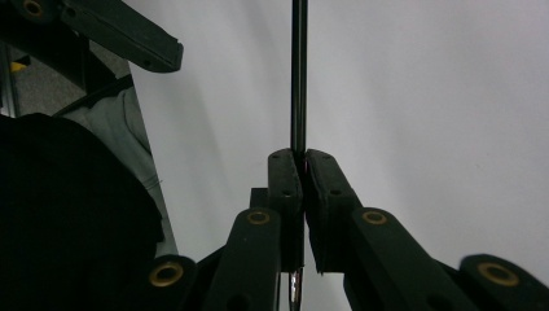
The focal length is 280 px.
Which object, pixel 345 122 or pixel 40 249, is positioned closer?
pixel 345 122

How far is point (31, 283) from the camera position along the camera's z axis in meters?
0.206

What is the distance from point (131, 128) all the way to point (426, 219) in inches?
11.84

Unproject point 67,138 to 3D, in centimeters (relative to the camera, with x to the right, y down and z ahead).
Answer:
(-21.1, -1.8, 28.6)

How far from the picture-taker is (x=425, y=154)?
173mm

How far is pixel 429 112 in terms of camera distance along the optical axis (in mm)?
177

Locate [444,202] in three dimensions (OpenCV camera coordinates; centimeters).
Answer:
(10.1, 2.8, 16.6)

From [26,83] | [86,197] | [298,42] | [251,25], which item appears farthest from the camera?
[26,83]

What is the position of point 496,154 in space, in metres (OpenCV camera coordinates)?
(0.132, 0.000, 0.166)

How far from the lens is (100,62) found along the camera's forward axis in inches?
17.08

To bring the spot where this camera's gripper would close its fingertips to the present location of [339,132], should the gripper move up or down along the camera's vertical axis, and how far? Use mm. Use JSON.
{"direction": "up", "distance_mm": 21}

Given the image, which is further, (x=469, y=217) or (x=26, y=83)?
(x=26, y=83)

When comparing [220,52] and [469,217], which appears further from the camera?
[220,52]

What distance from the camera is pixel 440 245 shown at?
0.533ft

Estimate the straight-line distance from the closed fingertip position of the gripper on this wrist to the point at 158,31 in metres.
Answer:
0.082

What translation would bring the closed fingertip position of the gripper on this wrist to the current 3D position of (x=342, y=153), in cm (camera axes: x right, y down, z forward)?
(3.5, -0.8, 6.9)

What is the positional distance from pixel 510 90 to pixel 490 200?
0.228 ft

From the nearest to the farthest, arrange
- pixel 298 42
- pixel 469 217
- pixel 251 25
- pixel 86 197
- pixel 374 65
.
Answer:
1. pixel 298 42
2. pixel 469 217
3. pixel 374 65
4. pixel 251 25
5. pixel 86 197

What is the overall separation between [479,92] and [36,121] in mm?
392

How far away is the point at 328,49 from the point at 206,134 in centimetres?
10.4

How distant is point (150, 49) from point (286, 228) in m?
0.086

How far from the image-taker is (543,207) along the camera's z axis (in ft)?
0.516

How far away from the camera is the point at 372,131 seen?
0.181 meters

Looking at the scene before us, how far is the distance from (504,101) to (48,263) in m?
0.338

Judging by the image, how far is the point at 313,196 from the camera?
0.082 meters

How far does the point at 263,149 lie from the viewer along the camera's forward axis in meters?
0.191

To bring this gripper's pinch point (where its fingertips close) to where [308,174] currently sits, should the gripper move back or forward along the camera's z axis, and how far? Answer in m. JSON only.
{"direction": "back", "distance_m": 0.022}
